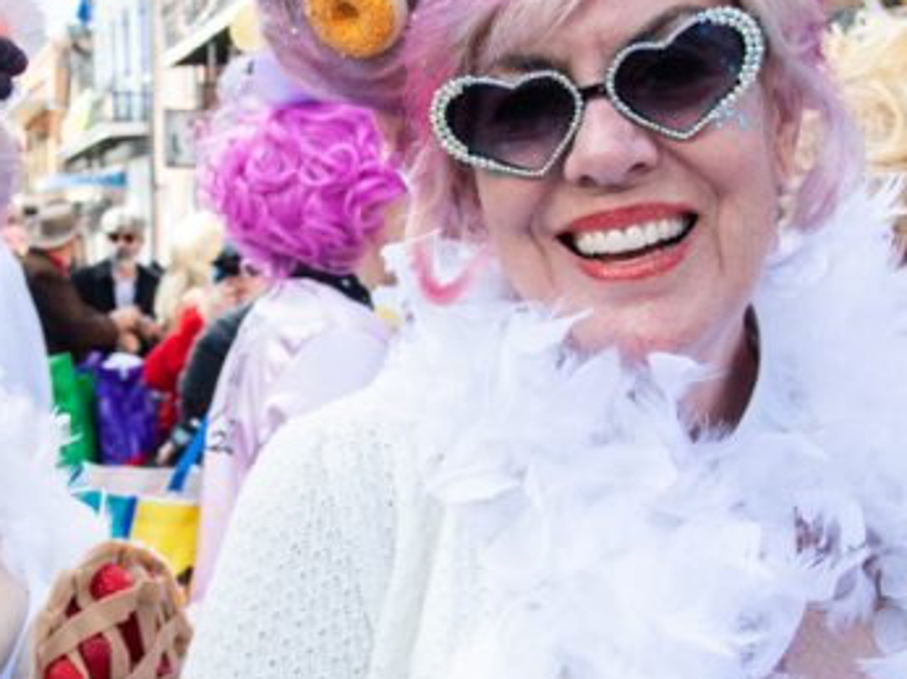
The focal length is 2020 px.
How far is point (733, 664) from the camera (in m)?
0.910
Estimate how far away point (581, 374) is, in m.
0.951
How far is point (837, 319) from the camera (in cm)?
105.0
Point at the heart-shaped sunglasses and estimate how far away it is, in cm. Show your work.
Pixel: (633, 87)
Edge pixels: (437, 139), (767, 50)
Apparent size = sqrt((767 - 437)**2 + (139 - 50)**2) = 342 px
True size ~ 16.1 cm
Depth = focal length * true size / apparent size = 2020 * 16.1 / 342 = 95.1 cm
